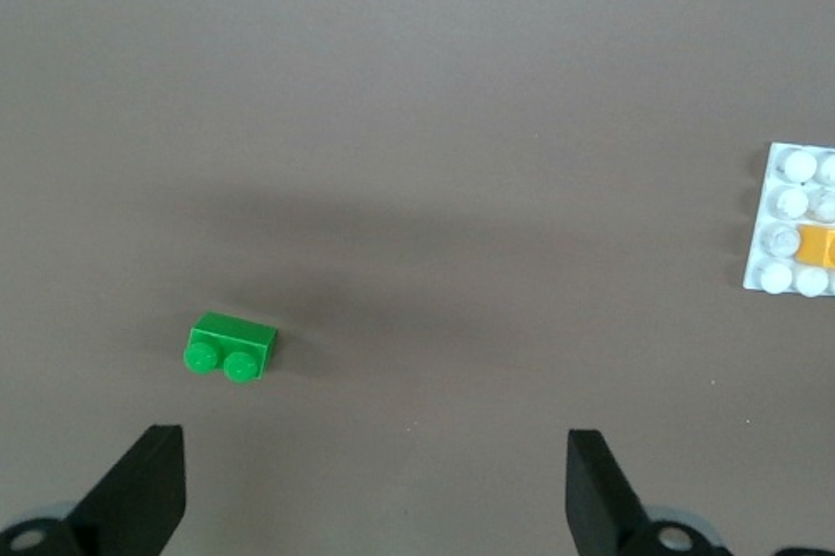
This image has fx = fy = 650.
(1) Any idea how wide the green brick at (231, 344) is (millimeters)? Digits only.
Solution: 46
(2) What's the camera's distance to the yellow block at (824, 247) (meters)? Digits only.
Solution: 0.526
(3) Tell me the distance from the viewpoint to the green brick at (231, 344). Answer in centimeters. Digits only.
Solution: 51.9
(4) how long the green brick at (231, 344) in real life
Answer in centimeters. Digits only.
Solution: 6.4
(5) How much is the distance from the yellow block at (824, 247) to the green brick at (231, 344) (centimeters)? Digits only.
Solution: 48.9
